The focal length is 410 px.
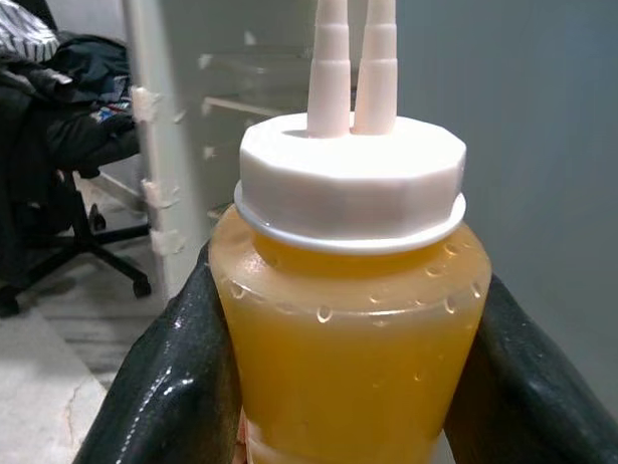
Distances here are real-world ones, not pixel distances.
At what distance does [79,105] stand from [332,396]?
1.09 metres

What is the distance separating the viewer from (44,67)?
918mm

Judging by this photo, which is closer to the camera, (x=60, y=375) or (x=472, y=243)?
(x=472, y=243)

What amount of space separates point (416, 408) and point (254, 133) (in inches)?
2.04

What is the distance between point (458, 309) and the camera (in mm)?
57

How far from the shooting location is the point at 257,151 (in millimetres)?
61

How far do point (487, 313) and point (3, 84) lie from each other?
104.6cm

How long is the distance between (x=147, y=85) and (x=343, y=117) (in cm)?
52.1

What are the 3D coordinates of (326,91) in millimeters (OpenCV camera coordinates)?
(2, -21, 60)

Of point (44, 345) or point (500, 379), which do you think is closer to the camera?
point (500, 379)

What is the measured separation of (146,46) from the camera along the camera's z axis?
488 millimetres

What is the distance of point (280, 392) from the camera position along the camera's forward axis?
6.3cm

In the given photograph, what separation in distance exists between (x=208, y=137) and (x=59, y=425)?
69.1 cm

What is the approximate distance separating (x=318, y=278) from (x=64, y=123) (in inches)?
40.68

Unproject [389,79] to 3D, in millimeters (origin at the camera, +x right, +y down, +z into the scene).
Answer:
(12, -23, 62)

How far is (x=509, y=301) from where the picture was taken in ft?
0.21

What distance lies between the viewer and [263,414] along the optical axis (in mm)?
68

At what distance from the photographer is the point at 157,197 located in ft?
1.88

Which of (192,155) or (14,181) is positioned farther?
(14,181)

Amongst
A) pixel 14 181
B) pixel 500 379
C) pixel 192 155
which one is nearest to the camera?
pixel 500 379

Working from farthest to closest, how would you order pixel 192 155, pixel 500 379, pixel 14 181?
pixel 14 181, pixel 192 155, pixel 500 379

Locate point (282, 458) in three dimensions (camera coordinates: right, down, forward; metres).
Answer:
(-0.005, 0.040, 0.071)

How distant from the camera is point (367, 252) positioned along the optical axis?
0.06 m
